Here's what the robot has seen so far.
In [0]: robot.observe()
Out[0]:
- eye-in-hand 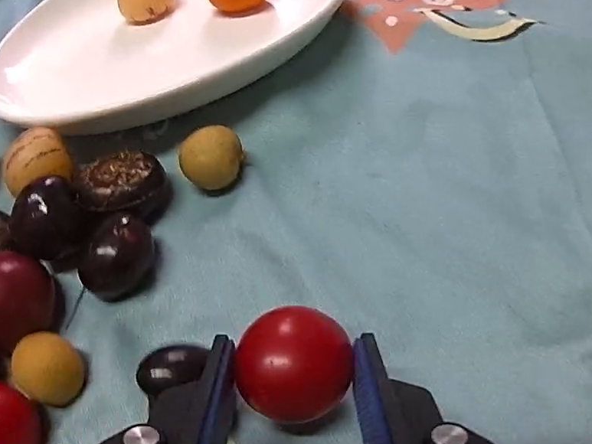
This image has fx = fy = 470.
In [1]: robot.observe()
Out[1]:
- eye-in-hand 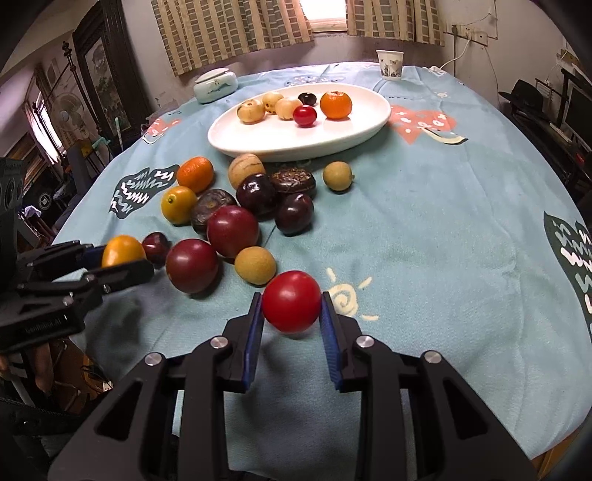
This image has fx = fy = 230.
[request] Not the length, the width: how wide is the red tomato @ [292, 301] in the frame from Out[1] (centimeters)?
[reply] 3.1 centimetres or so.
